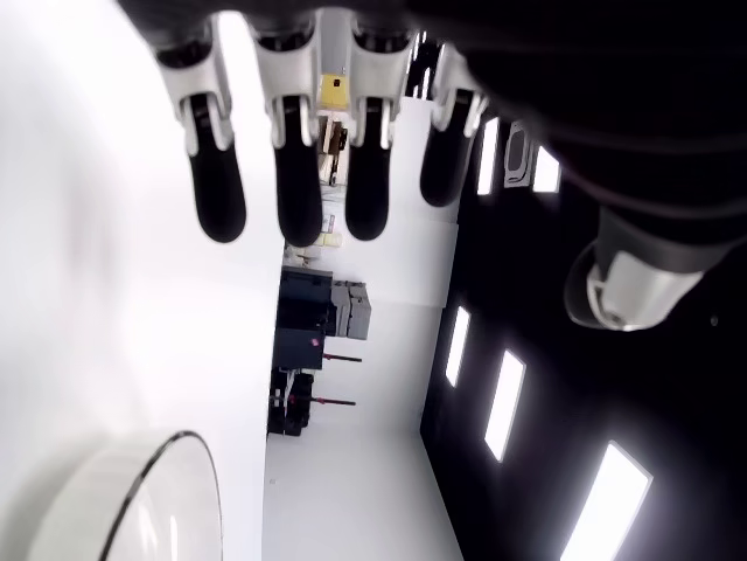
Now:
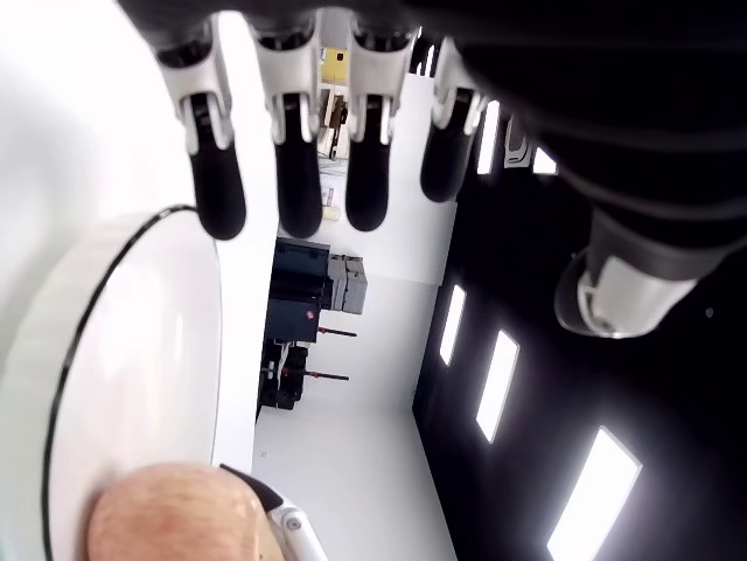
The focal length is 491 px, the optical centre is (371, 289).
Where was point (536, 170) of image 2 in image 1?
[536, 188]
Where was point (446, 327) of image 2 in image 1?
[451, 349]
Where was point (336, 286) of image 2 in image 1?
[340, 313]
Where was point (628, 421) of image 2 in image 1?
[637, 434]
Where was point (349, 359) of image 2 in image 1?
[355, 384]
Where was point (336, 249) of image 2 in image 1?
[339, 275]
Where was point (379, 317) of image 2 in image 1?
[384, 341]
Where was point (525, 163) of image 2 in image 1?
[525, 182]
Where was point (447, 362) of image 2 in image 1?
[453, 384]
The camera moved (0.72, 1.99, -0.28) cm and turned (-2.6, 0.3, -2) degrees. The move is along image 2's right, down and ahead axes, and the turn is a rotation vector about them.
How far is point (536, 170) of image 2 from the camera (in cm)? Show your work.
Match in image 1: (536, 188)
Lens distortion: too large to triangulate
Depth ~ 354.4 cm
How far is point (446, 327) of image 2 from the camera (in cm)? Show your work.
Match in image 1: (451, 349)
Lens distortion: small
Corrected for the turn = (451, 349) rotated by (2.6, -0.3, 2) degrees = (446, 329)
Parallax in y = 329 - 327 = 2 px, too small to triangulate
Depth ~ 474.6 cm
